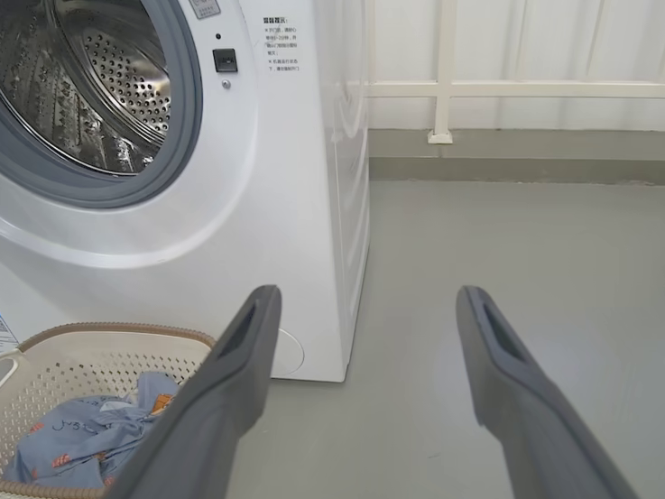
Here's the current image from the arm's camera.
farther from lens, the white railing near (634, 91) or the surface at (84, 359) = The white railing near (634, 91).
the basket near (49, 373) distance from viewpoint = 61 centimeters.
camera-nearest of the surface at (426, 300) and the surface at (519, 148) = The surface at (426, 300).
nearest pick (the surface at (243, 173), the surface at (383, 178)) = The surface at (243, 173).
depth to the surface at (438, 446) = 57 centimeters.
